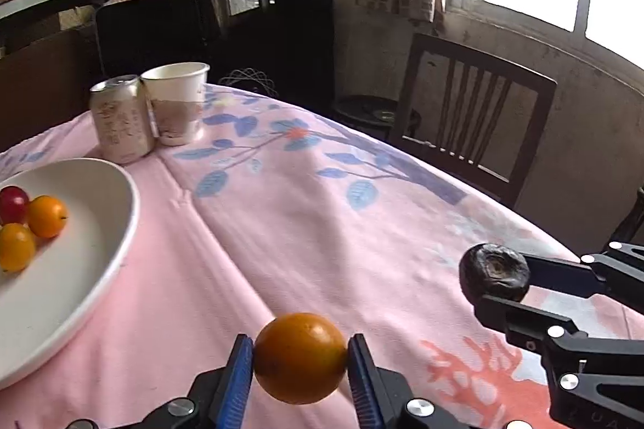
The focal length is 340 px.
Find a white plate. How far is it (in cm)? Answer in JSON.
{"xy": [12, 320], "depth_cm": 17.2}
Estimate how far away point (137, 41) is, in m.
0.758
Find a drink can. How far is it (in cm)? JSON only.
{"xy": [119, 106], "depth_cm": 27.7}
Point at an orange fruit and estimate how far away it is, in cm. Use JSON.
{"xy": [299, 359], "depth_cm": 11.1}
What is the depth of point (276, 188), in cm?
28.0
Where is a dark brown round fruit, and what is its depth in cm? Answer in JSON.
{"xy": [494, 270], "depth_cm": 15.4}
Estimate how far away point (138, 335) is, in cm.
18.3
